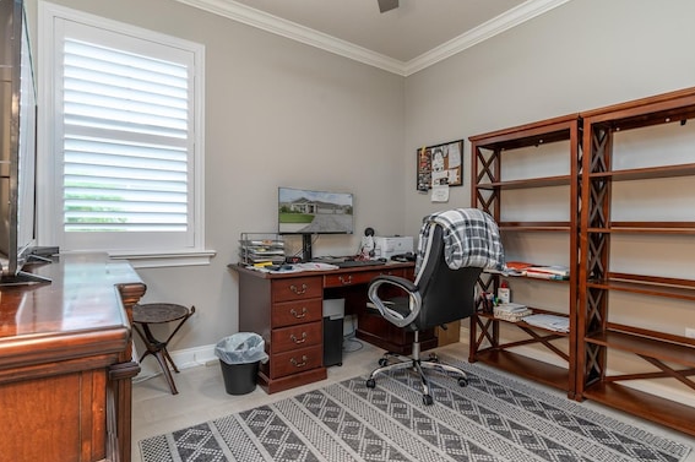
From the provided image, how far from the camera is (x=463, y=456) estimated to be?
70.1 inches

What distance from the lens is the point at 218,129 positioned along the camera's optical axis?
2.91 metres

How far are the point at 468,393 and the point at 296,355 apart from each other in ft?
3.83

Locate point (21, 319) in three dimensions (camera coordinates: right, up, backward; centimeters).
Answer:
(-56, -15, -64)

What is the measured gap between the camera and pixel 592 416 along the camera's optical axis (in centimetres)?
214

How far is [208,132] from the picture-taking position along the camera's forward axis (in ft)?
9.41

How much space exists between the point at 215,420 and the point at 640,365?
8.62 feet

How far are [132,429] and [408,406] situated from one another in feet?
5.03

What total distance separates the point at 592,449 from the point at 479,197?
1.75m

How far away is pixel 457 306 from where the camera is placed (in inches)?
95.9

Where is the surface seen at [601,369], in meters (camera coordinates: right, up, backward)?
(1.69, -0.92, -2.46)

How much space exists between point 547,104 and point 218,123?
2.58 metres

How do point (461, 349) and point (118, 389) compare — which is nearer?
point (118, 389)

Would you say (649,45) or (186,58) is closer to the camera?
(649,45)

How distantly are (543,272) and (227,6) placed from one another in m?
3.11

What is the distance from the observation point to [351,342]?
11.3ft

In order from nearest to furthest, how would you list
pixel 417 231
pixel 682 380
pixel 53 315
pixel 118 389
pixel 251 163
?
pixel 53 315, pixel 118 389, pixel 682 380, pixel 251 163, pixel 417 231

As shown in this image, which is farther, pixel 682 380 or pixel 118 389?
pixel 682 380

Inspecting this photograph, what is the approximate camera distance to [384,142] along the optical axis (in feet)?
12.9

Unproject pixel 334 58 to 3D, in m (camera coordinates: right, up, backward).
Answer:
(-0.13, 1.68, -3.52)

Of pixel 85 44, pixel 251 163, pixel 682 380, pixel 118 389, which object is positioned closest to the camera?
pixel 118 389

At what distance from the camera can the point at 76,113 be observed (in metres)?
2.39

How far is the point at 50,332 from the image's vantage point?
22.5 inches
